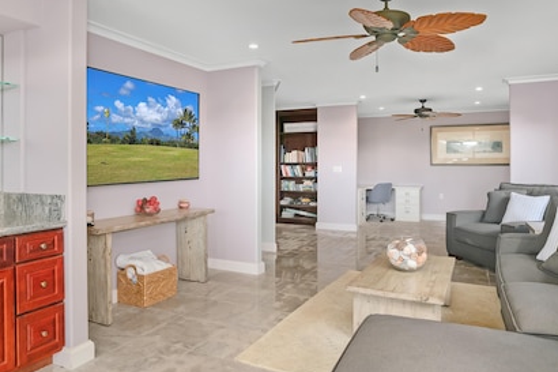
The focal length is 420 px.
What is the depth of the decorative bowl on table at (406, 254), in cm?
301.6
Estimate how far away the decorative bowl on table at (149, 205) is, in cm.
386.7
